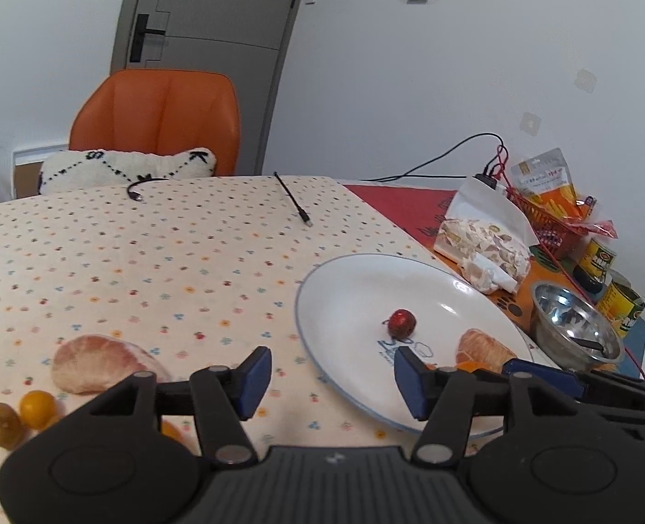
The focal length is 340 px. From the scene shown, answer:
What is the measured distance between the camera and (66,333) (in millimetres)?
203

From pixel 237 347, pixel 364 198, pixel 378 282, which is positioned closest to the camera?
pixel 237 347

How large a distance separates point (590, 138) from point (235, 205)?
0.781m

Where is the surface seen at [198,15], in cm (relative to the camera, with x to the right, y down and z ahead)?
(-58.3, -113.7, 120.2)

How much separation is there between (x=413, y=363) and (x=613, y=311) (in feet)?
1.439

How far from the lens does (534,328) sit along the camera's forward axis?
321mm

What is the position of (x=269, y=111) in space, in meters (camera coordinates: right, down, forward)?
(-0.289, -0.808, 1.710)

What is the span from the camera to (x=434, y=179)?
97.3 cm

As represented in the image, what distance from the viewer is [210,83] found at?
0.775 m

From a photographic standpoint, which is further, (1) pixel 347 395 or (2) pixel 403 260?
(2) pixel 403 260

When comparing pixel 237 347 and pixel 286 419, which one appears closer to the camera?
pixel 286 419

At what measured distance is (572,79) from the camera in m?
0.576

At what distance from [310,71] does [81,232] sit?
140.1cm

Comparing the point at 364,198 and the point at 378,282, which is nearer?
the point at 378,282

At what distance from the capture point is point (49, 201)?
0.352 metres

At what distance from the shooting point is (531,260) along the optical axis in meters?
0.563

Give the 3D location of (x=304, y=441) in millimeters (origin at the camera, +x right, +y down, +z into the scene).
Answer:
(-11, 109, 189)

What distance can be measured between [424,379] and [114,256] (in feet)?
1.014

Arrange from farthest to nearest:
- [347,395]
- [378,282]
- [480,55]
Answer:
[480,55], [378,282], [347,395]

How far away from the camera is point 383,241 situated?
0.454 metres

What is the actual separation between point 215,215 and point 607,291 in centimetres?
55.8

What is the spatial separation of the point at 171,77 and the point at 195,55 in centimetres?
74.9

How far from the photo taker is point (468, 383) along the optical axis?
0.089 meters
